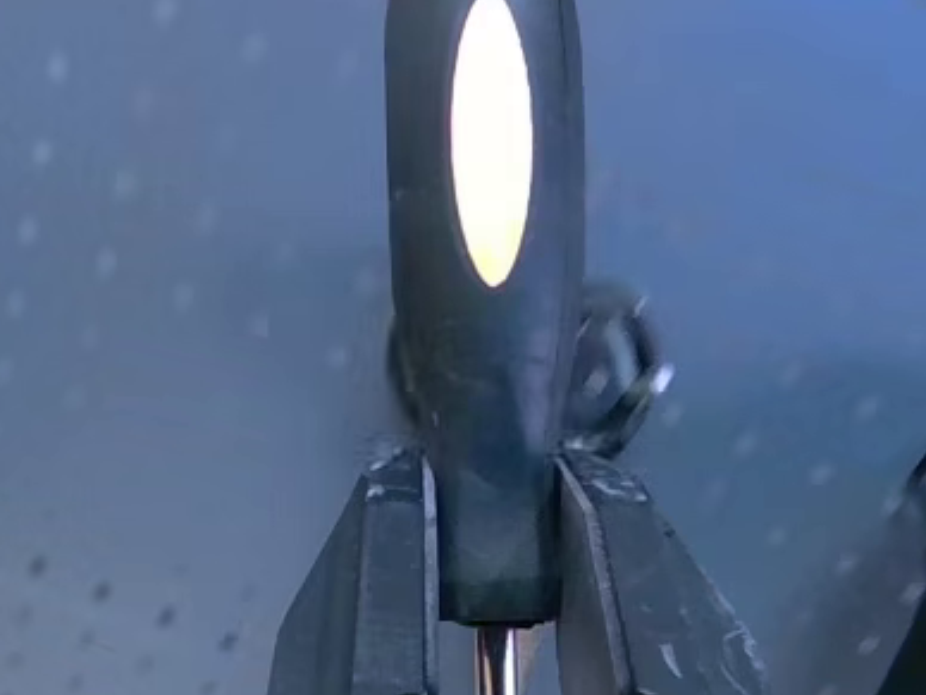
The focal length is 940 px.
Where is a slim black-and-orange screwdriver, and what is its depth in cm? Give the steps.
Location: (480, 218)
Opposite edges: (399, 353), (571, 348)
Apparent size = sqrt((571 - 399)^2 + (353 - 348)^2) = 172 px
Physical size: about 2.2 cm
Distance = focal length * physical size / apparent size = 940 * 2.2 / 172 = 12.0 cm
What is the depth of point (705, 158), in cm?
24.6
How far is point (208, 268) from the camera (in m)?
0.275
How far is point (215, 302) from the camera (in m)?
0.280
